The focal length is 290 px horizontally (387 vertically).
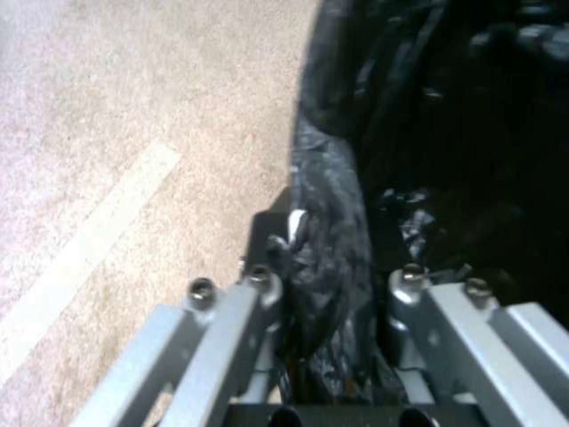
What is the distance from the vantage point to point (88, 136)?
0.38 metres

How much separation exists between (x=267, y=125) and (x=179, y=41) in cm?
17.8

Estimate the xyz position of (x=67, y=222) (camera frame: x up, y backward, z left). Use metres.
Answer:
(-0.004, -0.343, 0.257)

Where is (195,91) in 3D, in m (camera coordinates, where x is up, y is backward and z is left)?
(0.133, -0.407, 0.123)

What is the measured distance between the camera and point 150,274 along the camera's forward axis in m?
0.33

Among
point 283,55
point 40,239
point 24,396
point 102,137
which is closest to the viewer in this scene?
point 24,396

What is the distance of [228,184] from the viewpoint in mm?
362

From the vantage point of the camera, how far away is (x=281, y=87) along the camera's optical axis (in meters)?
0.41

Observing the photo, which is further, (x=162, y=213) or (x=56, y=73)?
(x=56, y=73)

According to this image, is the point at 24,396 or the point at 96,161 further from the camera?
the point at 96,161

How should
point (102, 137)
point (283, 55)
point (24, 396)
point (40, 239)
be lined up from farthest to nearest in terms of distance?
1. point (283, 55)
2. point (102, 137)
3. point (40, 239)
4. point (24, 396)

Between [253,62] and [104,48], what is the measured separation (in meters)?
0.22

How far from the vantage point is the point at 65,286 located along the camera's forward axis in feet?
1.05

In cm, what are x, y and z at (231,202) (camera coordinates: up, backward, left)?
(1.4, -35.5, 6.3)

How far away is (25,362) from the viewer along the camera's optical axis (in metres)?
0.29

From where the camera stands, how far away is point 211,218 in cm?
34.7

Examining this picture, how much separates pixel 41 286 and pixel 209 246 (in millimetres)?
186

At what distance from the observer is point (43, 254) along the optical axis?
33.0cm

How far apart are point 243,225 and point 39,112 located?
30.9 centimetres

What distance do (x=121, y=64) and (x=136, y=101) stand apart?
0.194 ft

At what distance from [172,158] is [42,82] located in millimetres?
218

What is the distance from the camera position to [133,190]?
357mm

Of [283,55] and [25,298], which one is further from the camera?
[283,55]
